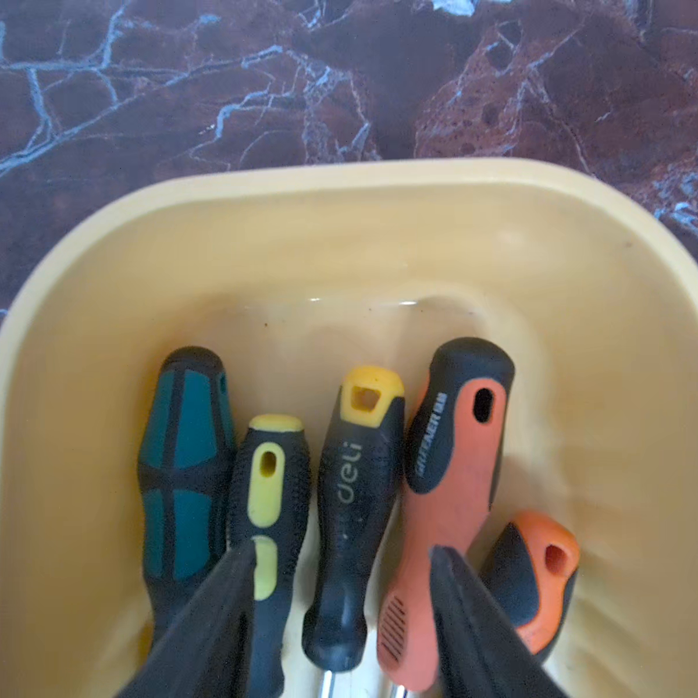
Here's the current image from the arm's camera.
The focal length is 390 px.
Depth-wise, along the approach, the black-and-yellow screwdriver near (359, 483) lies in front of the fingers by 2.6 cm.
